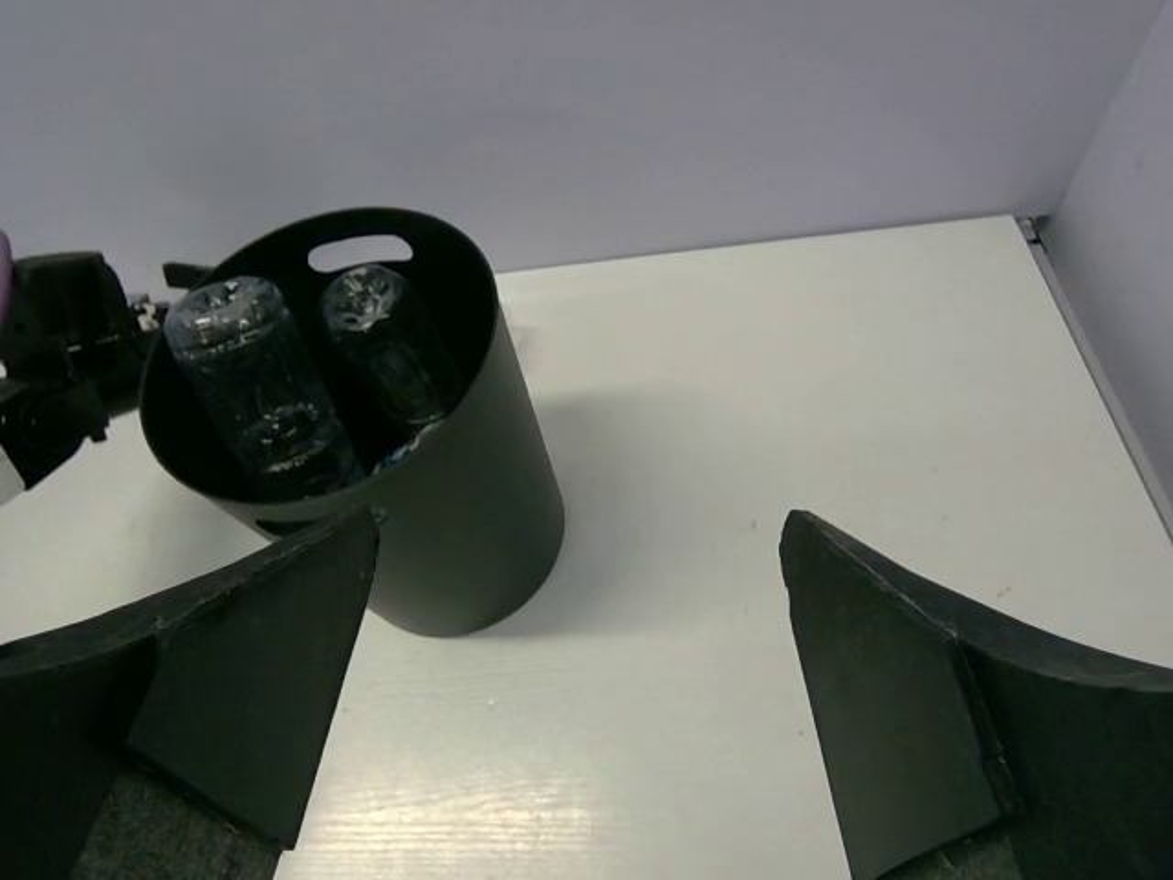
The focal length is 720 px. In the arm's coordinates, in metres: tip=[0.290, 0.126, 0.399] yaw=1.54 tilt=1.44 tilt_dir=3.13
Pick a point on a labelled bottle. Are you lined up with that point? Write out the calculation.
Labelled bottle: pixel (233, 340)
Going straight down, the gripper lands at: (694, 776)
Offset right in the picture ≈ -0.215 m
Offset up in the picture ≈ 0.181 m
Picture right, in the arm's axes = (cos(yaw), sin(yaw)) = (cos(1.54), sin(1.54)) = (0.031, 1.000)
Picture up, in the arm's axes = (-sin(yaw), cos(yaw)) = (-1.000, 0.031)
Move = offset right · picture right + offset up · picture up = -0.215 · (0.031, 1.000) + 0.181 · (-1.000, 0.031) = (-0.188, -0.209) m
Target = tip + move = (0.290, 0.126) + (-0.188, -0.209) = (0.102, -0.083) m
Distance to move = √((-0.188)² + (-0.209)²) = 0.281 m
Lined up (within 0.02 m)? 0.281 ≥ 0.02, so no
